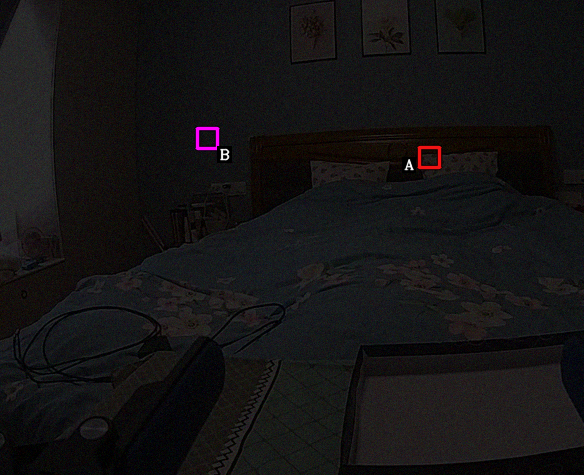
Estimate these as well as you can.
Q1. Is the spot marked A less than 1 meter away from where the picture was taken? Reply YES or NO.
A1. NO

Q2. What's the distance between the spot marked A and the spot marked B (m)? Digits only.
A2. 1.46

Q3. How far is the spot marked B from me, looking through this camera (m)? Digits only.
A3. 2.75

